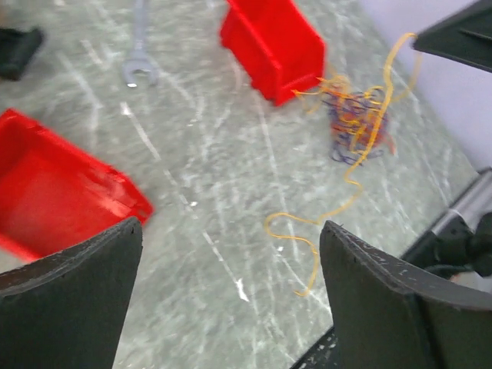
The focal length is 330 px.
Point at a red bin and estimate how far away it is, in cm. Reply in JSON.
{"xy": [280, 38], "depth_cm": 60.1}
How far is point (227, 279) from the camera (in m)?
0.446
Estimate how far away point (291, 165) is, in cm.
54.3
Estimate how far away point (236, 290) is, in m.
0.446
